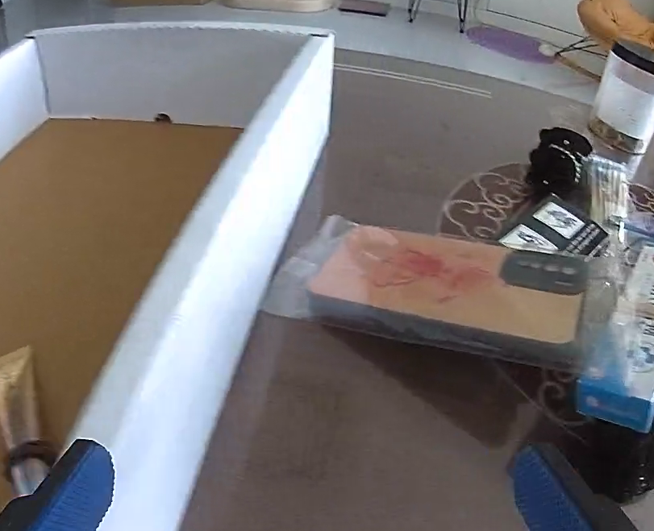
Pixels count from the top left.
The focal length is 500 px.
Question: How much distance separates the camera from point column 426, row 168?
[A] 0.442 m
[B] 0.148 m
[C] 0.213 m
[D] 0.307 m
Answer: [A] 0.442 m

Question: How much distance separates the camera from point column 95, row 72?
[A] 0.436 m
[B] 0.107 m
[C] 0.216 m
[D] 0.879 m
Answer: [A] 0.436 m

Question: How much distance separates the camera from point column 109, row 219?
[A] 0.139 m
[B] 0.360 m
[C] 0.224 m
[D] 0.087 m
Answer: [B] 0.360 m

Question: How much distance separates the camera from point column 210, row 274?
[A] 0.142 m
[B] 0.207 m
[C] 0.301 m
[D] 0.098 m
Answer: [B] 0.207 m

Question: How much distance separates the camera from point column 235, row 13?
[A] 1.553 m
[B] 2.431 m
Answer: [B] 2.431 m

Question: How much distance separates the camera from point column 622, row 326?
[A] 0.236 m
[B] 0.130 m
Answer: [A] 0.236 m

